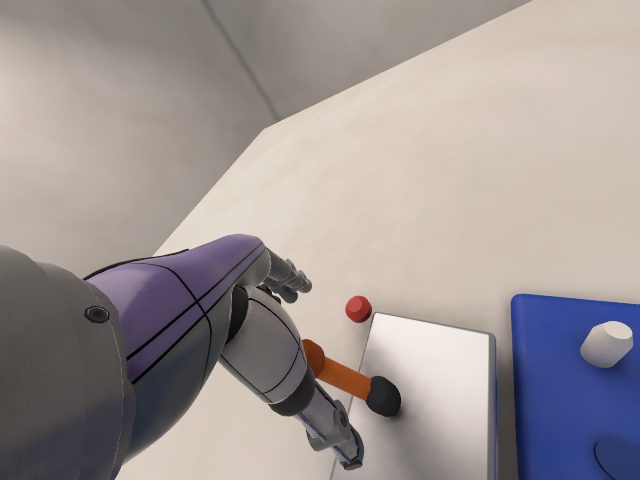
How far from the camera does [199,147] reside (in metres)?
1.77

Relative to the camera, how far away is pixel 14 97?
1.10m

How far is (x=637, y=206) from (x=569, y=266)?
3.38 inches

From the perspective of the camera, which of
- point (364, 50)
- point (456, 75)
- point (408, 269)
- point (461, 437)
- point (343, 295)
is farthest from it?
point (364, 50)

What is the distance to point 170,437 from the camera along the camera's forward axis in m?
0.31

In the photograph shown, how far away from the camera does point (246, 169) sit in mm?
930

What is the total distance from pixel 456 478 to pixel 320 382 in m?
0.14

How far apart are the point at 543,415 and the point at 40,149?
6.316 ft

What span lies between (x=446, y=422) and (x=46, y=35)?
2136mm

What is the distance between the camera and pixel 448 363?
0.582 feet

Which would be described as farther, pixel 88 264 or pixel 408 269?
pixel 88 264

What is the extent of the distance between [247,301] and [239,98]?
2.44 metres

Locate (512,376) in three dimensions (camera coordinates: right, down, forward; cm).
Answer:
(15.4, 10.9, 18.6)

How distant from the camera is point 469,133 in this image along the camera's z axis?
0.40m

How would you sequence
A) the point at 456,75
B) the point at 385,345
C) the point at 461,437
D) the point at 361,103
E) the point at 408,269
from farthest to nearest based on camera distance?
the point at 361,103
the point at 456,75
the point at 408,269
the point at 385,345
the point at 461,437

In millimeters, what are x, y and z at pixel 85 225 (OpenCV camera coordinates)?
(-1292, -80, 1280)

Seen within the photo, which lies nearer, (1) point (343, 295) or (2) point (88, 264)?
(1) point (343, 295)

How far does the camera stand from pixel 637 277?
18.6 centimetres

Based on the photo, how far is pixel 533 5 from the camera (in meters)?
0.57

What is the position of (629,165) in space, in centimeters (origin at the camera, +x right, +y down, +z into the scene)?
(31.9, -7.7, 24.0)

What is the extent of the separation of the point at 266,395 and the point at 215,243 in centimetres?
6.6

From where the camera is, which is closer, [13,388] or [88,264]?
[13,388]

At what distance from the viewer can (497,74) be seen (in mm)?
463
